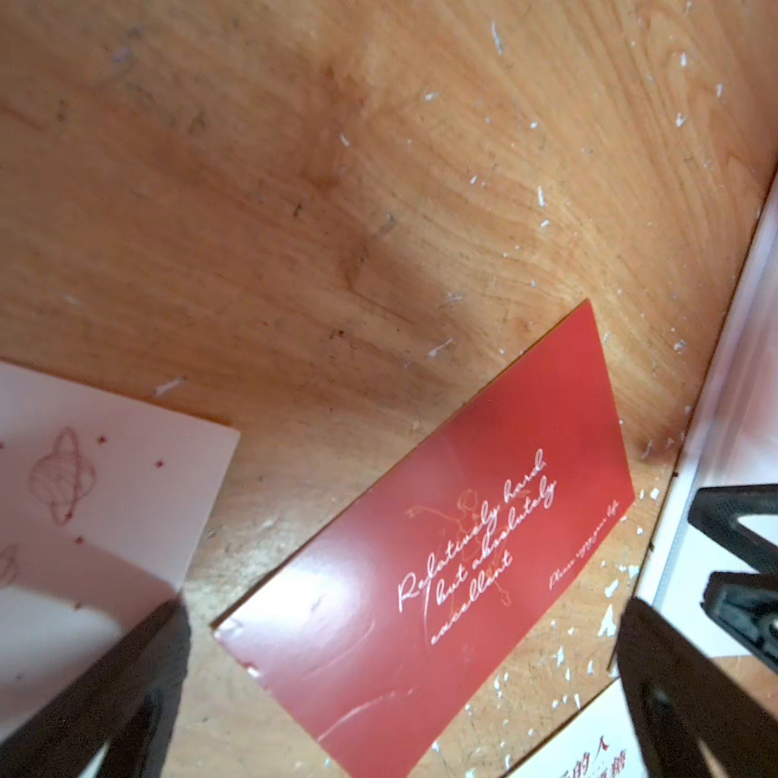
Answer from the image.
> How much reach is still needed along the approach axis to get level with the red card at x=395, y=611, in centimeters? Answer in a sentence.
Counting only the direction the gripper points, the red card at x=395, y=611 is ahead of the jaw tips by 2.2 centimeters.
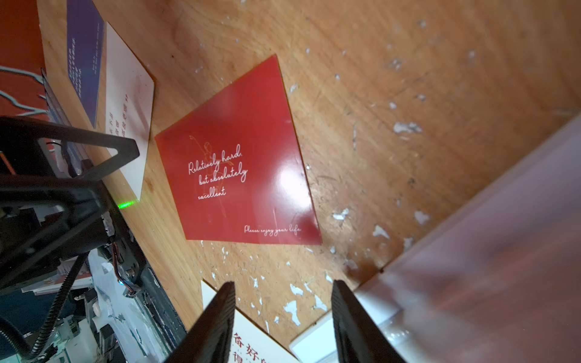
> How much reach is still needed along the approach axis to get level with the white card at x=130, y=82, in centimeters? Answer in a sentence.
Counting only the direction the gripper points, the white card at x=130, y=82 is ahead of the jaw tips by 14.4 centimeters.
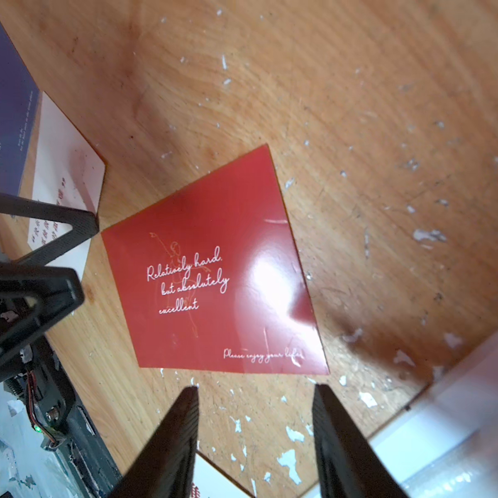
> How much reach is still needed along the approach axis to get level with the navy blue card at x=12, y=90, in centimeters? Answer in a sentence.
Counting only the direction the gripper points, the navy blue card at x=12, y=90 is ahead of the jaw tips by 20.9 centimeters.
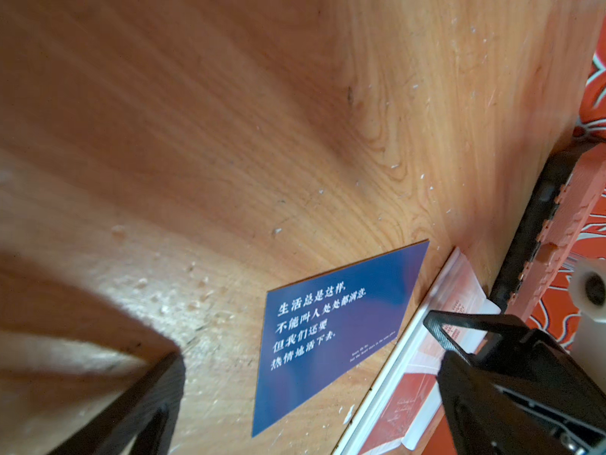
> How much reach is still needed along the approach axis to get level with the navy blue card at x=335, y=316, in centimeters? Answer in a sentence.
Counting only the direction the gripper points, the navy blue card at x=335, y=316 is ahead of the jaw tips by 4.8 centimeters.
